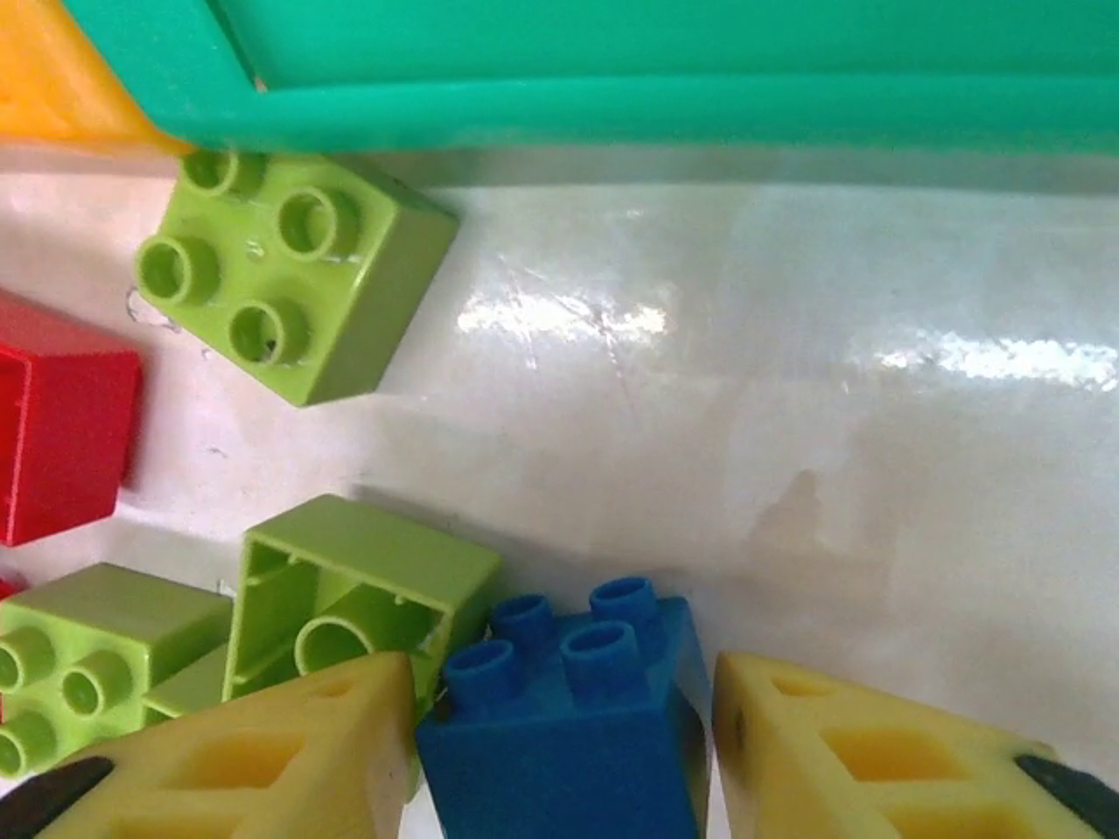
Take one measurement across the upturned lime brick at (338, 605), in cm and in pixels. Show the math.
Physical size ~ 3.4 cm
Edge pixels: (238, 592), (477, 624)
Apparent size = sqrt((477 - 238)**2 + (624 - 592)**2) = 241 px
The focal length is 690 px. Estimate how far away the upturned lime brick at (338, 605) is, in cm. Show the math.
Distance = focal length * physical size / apparent size = 690 * 3.4 / 241 = 9.7 cm
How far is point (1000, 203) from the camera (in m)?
0.09
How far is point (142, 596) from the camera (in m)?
0.12
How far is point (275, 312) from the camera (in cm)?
8.7
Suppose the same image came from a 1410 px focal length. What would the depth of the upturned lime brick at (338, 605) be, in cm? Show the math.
Distance = focal length * physical size / apparent size = 1410 * 3.4 / 241 = 19.9 cm
